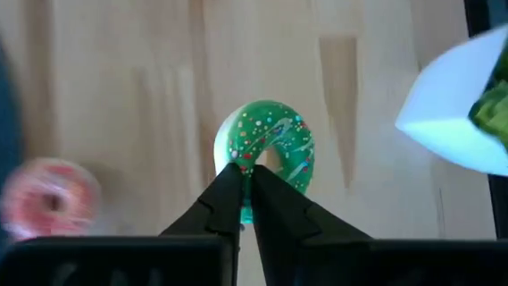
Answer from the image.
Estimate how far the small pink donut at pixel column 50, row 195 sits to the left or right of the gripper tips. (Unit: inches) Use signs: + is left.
4.4
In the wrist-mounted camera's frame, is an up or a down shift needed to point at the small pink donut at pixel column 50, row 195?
down
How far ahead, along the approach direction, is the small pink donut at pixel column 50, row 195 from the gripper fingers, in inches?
1.9
